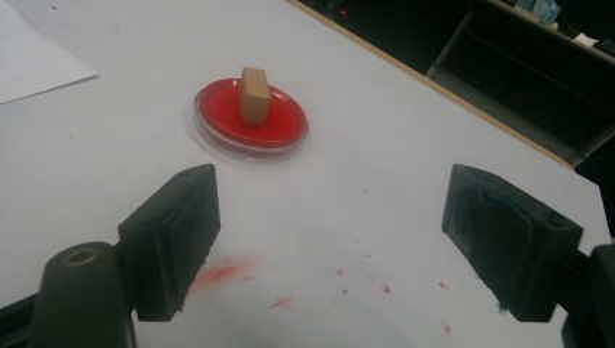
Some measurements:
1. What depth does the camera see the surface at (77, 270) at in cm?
~5.6cm
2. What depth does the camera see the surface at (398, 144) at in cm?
~28.4cm
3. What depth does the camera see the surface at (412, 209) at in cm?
~22.6cm
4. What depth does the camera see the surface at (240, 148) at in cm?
~19.6cm
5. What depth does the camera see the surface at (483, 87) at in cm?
~151.4cm
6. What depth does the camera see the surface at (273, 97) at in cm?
~24.2cm
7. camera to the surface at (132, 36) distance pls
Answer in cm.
~26.1cm
